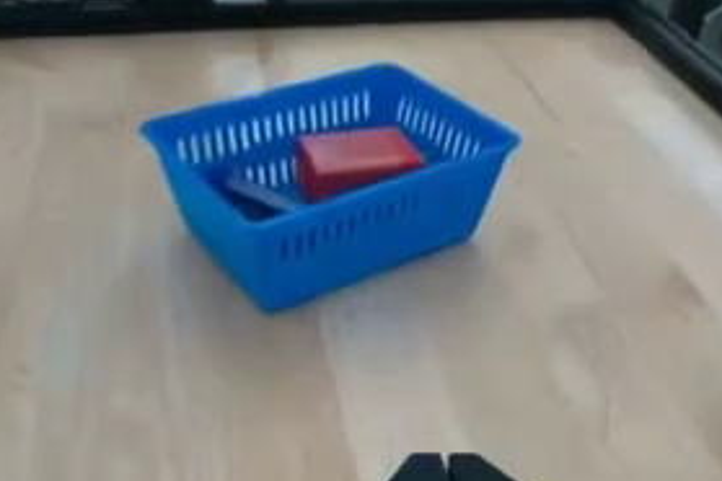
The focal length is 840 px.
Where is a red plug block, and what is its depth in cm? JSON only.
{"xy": [348, 159], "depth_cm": 40.4}
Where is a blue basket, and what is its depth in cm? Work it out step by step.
Location: (332, 244)
Edges: (187, 224), (494, 121)
Apparent size = √((494 - 187)² + (224 - 121)²) = 324 px
Physical size ≈ 15.8 cm
Distance = focal length × physical size / apparent size = 840 × 15.8 / 324 = 41.0 cm
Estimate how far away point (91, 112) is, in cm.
53.2
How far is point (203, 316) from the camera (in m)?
0.38
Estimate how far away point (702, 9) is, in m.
0.70
